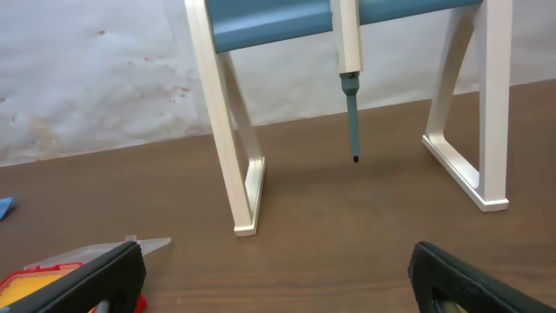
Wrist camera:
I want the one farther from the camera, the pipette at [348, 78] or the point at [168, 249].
The point at [168, 249].
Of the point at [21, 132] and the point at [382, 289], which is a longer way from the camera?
The point at [21, 132].
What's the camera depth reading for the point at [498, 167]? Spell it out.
Two hundred ninety-seven millimetres.
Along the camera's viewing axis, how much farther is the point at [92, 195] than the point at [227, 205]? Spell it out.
One hundred millimetres.
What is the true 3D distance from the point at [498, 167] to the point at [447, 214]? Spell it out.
Seventy-one millimetres.
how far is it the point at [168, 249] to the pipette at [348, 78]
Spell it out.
Two hundred ninety-three millimetres.
